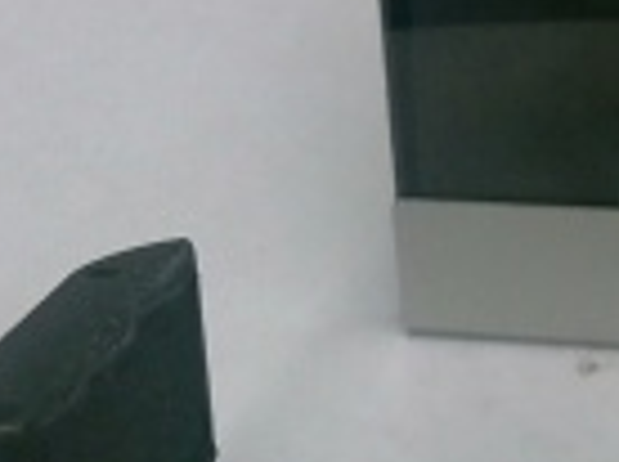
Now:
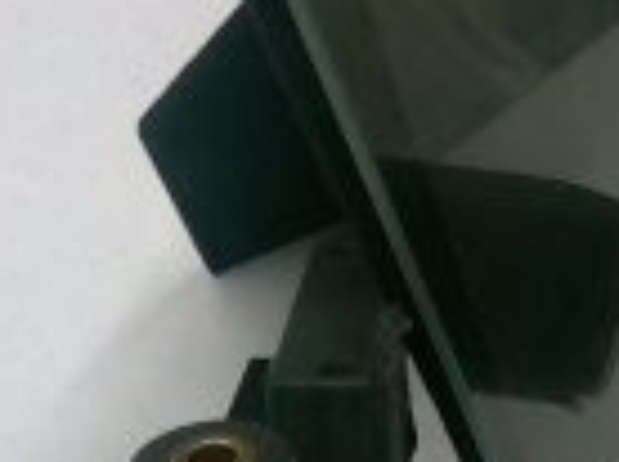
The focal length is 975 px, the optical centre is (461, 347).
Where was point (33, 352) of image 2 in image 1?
[307, 304]
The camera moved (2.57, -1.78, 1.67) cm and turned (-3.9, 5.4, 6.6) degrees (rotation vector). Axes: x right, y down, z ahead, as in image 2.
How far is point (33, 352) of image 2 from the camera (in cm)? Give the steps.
Match in image 1: (307, 304)
Lens distortion: small
Without the rotation = (307, 304) rotated by (3.9, -5.4, -6.6) degrees = (202, 260)
Disparity in x = 202 - 33 = 169 px
Pixels from centre = 202 - 461 = -259 px
Depth = (focal length × move right - pixels from centre × move ahead) / disparity = (975 × 2.57 - (-259) × 1.67) / 169 = (2505.75 - (-432.53)) / 169 = 2938.28 / 169 = 17.4 cm
